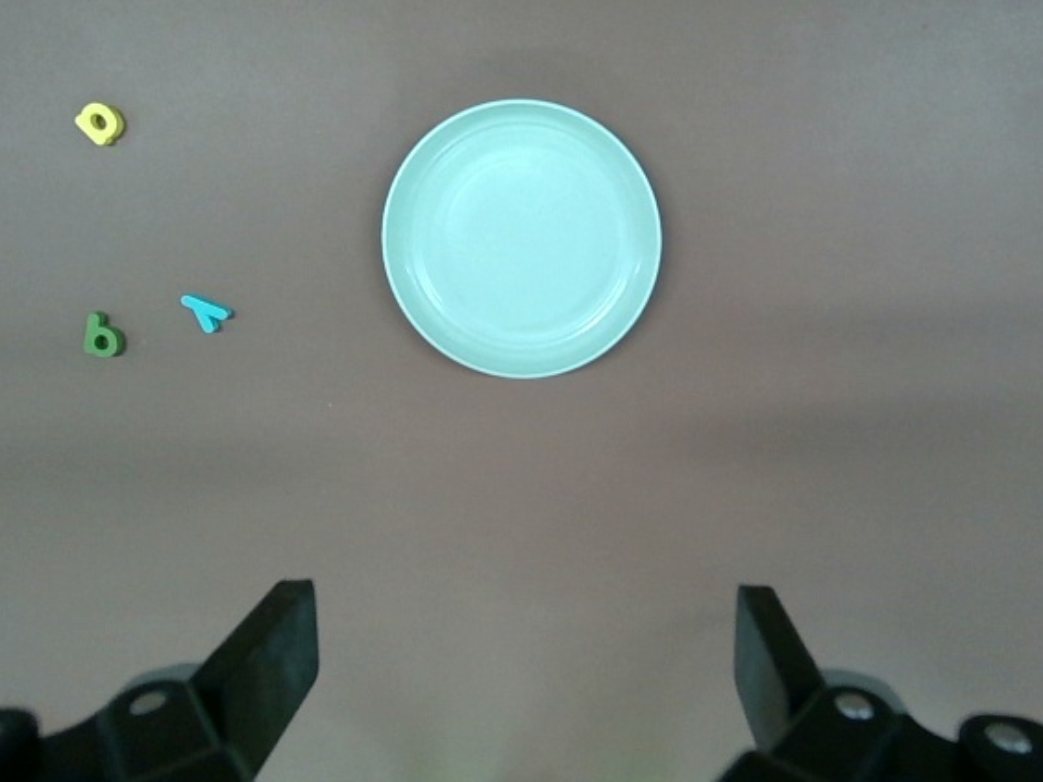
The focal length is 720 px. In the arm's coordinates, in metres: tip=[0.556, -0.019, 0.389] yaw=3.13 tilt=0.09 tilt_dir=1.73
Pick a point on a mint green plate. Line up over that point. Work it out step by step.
Mint green plate: at (522, 239)
Going straight down, the gripper lands at: (551, 315)
Offset right in the image ≈ -0.021 m
Offset up in the image ≈ 0.058 m
Image right, in the arm's axes = (cos(yaw), sin(yaw)) = (cos(3.13), sin(3.13)) = (-1.000, 0.012)
Image up, in the arm's axes = (-sin(yaw), cos(yaw)) = (-0.012, -1.000)
Move = offset right × image right + offset up × image up = -0.021 × (-1.000, 0.012) + 0.058 × (-0.012, -1.000) = (0.020, -0.058) m
Target = tip + move = (0.556, -0.019) + (0.020, -0.058) = (0.576, -0.077) m
Distance to move = √(0.020² + (-0.058)²) = 0.061 m
Lined up already (within 0.02 m)? 0.061 ≥ 0.02, so no
